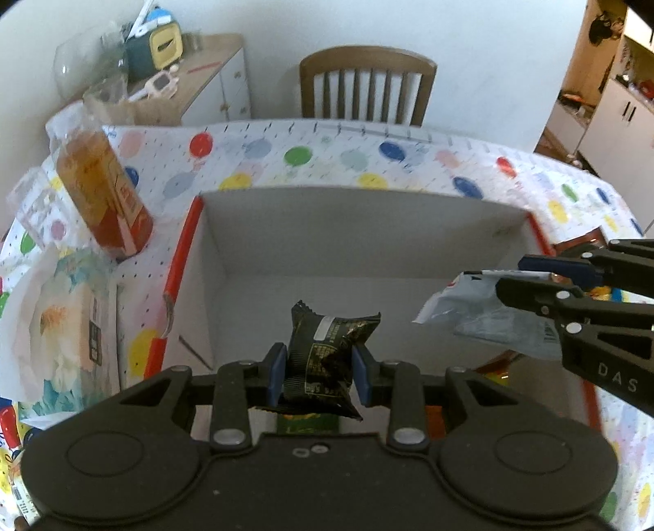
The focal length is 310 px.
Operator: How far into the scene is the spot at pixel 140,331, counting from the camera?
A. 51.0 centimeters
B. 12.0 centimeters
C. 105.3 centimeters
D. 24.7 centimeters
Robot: D. 24.7 centimeters
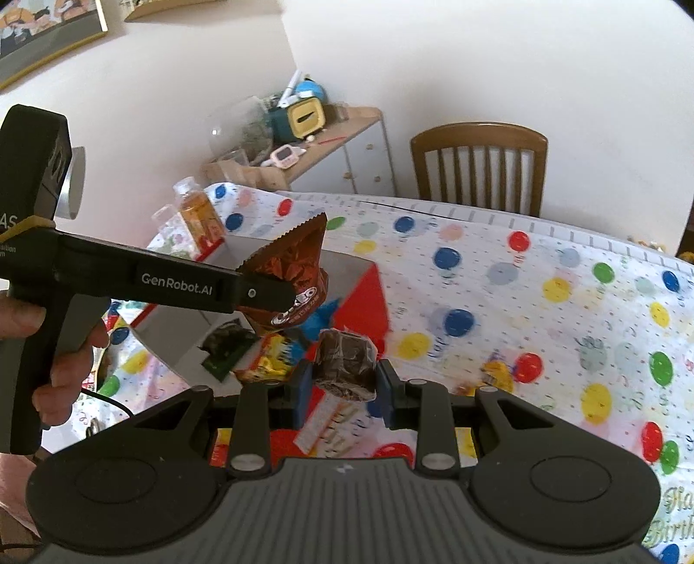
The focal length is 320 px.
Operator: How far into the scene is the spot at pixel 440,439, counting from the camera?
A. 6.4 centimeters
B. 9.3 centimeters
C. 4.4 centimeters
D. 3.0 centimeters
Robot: A. 6.4 centimeters
